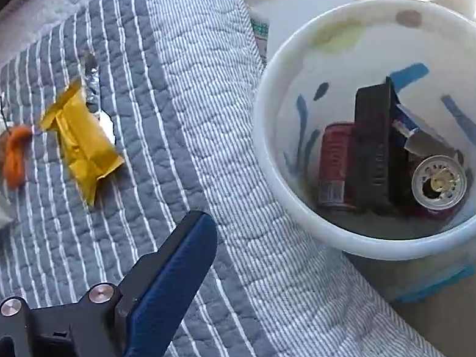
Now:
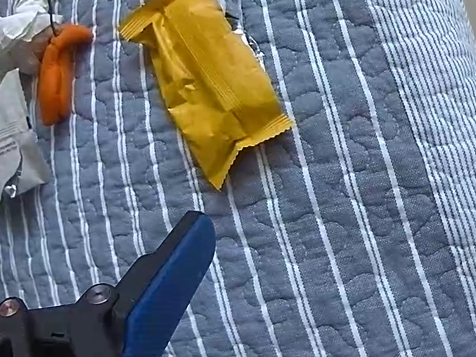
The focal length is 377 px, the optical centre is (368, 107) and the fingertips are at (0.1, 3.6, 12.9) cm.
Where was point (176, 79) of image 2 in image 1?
[69, 147]
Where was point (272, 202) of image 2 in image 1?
[122, 211]
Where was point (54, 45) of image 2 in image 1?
[10, 141]
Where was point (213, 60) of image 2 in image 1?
[82, 132]
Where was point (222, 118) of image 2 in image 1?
[88, 164]
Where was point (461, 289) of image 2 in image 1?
[228, 256]
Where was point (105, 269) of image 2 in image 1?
[48, 273]
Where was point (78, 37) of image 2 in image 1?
[23, 134]
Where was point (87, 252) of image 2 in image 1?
[39, 264]
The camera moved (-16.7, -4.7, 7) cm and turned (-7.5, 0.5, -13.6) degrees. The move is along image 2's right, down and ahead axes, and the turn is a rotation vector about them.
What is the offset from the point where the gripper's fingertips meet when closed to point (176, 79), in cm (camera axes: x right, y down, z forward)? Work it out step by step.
In image 1: (69, 147)
Lens distortion: too large to triangulate
Estimated depth: about 18.8 cm
Right of the camera: about -10.6 cm
Down from the camera: about -1.6 cm
From the fingertips = (right, down, depth) - fingertips = (-10.6, -1.6, 18.8) - (0.1, 3.6, 12.9) = (-10.7, -5.2, 5.9) cm
Between the fingers? no
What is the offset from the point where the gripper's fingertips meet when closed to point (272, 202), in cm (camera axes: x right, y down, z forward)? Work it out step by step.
In image 1: (122, 211)
Lens distortion: too large to triangulate
Estimated depth: about 18.7 cm
Right of the camera: about -5.0 cm
Down from the camera: about 4.9 cm
From the fingertips = (right, down, depth) - fingertips = (-5.0, 4.9, 18.7) - (0.1, 3.6, 12.9) = (-5.1, 1.3, 5.8) cm
Between the fingers? no
